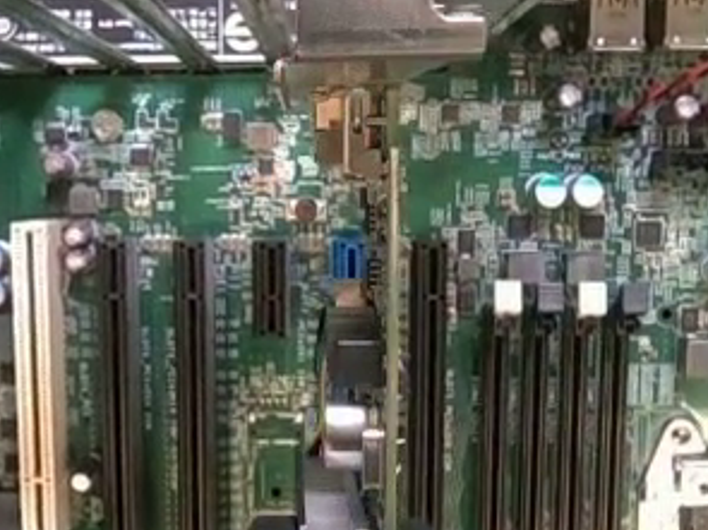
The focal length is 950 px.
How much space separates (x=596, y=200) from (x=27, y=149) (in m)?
0.147

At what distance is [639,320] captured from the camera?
0.238 metres

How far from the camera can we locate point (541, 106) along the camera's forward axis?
0.814 feet

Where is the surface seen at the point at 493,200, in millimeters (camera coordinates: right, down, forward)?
(36, -17, 250)

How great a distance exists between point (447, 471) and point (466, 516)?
0.54 inches

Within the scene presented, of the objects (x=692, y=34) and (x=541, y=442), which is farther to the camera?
(x=541, y=442)

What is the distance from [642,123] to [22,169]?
161mm

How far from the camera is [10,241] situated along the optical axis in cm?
24.6

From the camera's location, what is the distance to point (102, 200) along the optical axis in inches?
9.70

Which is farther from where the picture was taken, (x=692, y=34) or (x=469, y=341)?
(x=469, y=341)

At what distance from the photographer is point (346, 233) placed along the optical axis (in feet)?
0.813

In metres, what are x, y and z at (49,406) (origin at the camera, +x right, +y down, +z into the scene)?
(-0.079, 0.037, 0.238)

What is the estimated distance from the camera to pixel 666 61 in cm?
24.7

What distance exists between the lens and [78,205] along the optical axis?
0.244m

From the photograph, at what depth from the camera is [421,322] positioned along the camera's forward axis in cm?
24.4

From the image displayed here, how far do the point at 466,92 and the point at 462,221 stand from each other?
0.109ft

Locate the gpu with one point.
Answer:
(344, 420)
